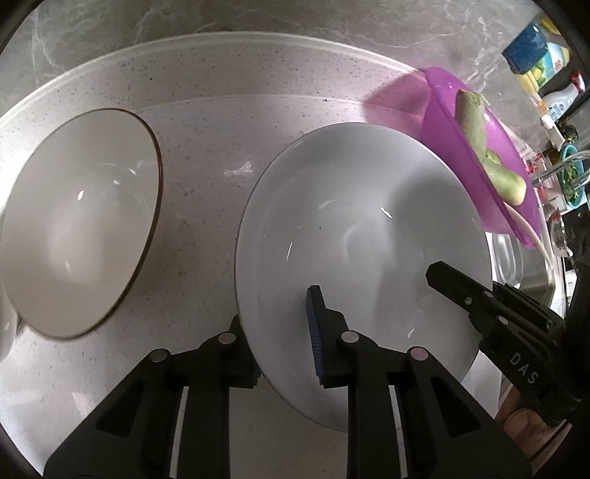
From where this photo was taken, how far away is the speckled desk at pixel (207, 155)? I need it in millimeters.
approximately 132 mm
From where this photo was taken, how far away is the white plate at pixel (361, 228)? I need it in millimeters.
approximately 142 mm
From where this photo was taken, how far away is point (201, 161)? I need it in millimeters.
approximately 130 mm
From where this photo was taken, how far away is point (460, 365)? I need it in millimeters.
approximately 101 mm
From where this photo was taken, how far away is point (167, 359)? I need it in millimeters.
approximately 63 mm
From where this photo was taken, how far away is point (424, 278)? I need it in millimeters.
approximately 143 mm
